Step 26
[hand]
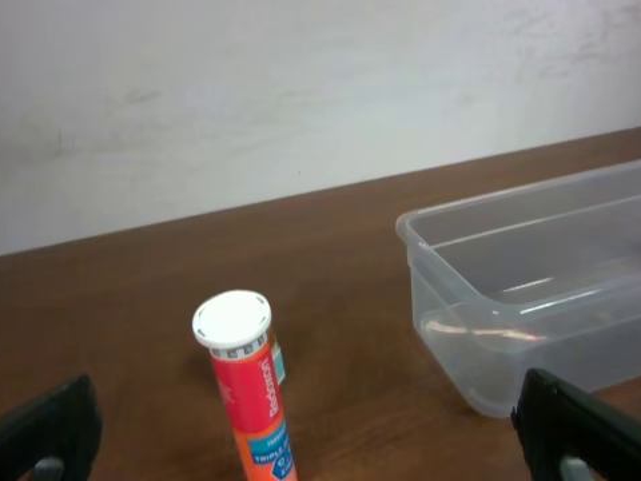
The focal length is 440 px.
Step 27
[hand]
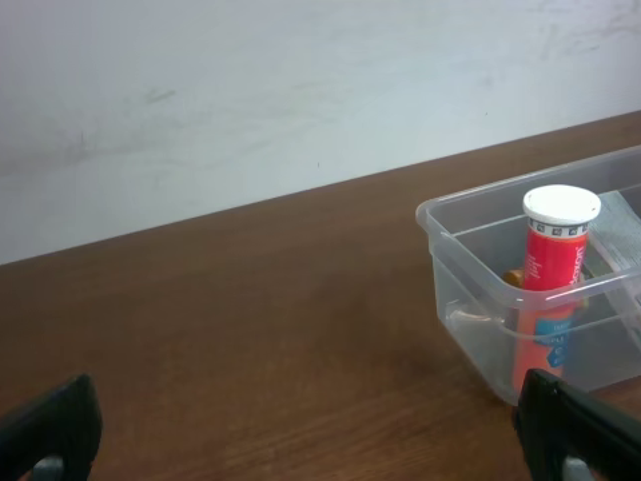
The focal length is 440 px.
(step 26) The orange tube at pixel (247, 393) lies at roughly 18.9 centimeters from the camera.
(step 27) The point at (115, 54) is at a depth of 50.9 centimeters.
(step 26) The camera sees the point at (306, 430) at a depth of 29.2 centimeters.
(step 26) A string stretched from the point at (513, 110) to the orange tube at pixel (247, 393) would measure 65.2 centimeters.
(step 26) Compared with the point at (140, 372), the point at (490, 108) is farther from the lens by 31.3 centimeters.
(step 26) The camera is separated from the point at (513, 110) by 68.0 centimeters.
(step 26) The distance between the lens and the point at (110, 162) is 55.7 centimeters.
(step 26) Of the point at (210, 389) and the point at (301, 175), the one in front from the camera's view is the point at (210, 389).
